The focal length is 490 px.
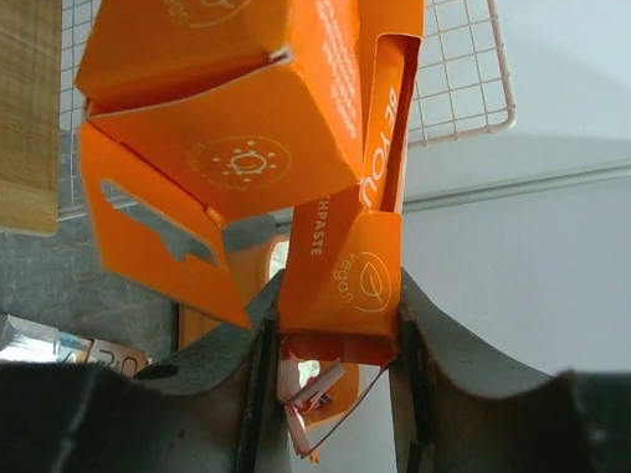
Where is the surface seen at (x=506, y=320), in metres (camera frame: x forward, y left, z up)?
(0.932, -0.372, -0.164)

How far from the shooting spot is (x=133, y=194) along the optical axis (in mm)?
74

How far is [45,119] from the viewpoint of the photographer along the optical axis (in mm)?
257

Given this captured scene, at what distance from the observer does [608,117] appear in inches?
26.93

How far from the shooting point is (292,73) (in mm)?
63

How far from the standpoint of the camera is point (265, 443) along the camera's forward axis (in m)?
0.082

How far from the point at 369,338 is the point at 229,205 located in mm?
44

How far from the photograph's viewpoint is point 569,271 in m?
0.905

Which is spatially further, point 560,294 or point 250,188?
point 560,294

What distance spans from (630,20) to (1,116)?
53.4 cm

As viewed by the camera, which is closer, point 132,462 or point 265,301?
point 132,462

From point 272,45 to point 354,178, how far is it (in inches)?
1.21

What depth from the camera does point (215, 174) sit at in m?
0.081

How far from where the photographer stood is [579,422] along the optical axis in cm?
3.1

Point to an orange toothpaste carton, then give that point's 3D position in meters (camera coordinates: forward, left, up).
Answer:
(345, 268), at (0.109, -0.007, -0.007)

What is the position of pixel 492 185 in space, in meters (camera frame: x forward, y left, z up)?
(0.965, -0.360, 0.104)

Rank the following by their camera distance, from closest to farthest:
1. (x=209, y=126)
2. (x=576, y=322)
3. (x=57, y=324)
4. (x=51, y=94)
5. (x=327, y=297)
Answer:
1. (x=209, y=126)
2. (x=327, y=297)
3. (x=51, y=94)
4. (x=57, y=324)
5. (x=576, y=322)

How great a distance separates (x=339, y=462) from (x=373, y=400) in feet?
0.466
